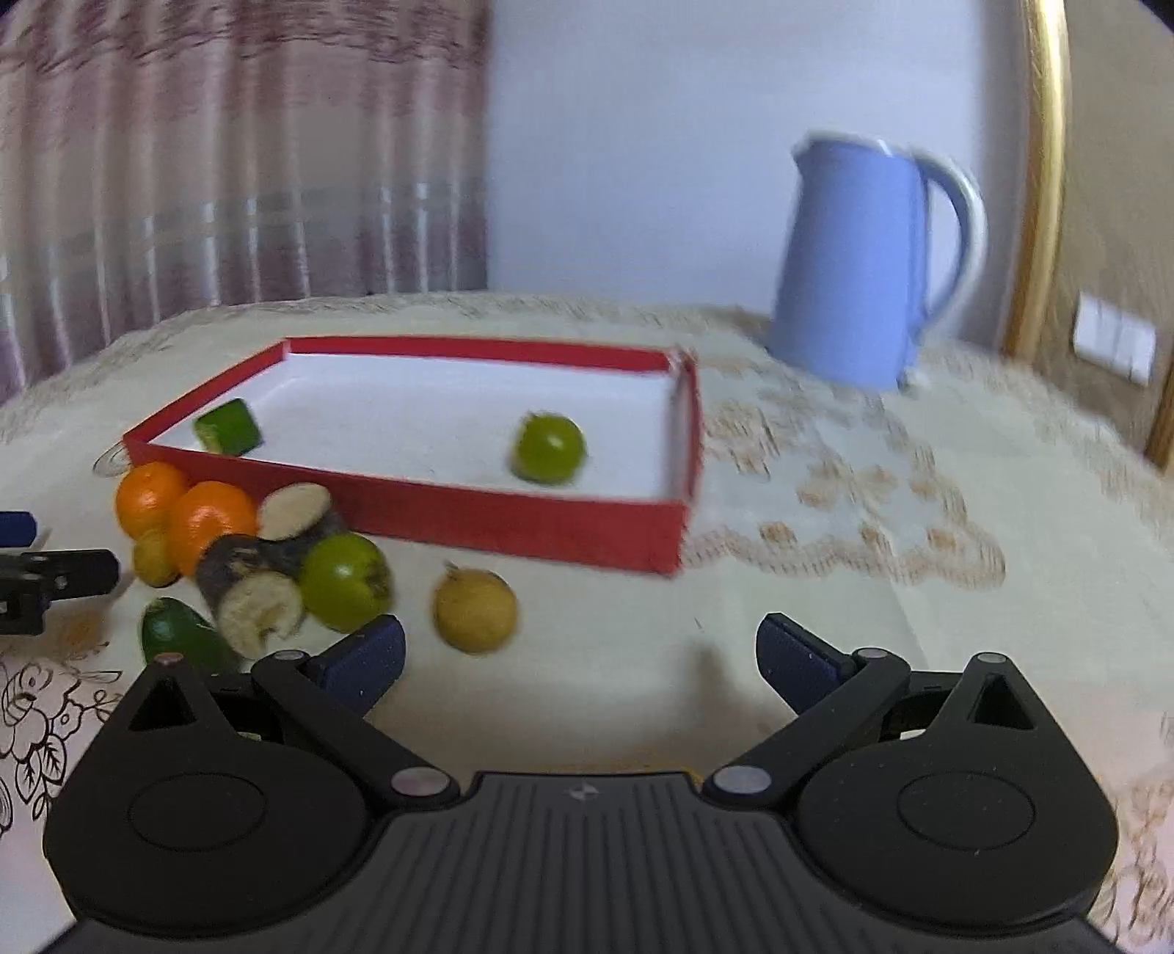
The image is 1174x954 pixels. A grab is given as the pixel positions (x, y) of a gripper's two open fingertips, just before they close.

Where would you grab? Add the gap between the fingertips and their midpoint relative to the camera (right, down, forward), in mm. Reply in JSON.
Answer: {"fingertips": [[494, 459], [603, 482]], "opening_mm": 59, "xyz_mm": [-18, -9, 273]}

